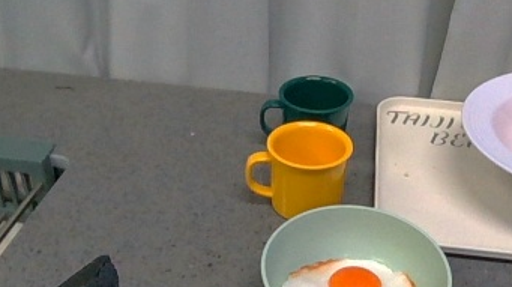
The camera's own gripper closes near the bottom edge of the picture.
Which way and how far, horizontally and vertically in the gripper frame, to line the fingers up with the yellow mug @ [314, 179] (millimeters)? 4 millimeters to the left; 201 millimeters down
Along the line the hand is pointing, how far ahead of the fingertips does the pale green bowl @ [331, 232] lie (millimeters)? Around 313 millimeters
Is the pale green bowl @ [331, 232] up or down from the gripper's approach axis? Down
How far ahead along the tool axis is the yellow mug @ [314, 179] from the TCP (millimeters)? Around 368 millimeters
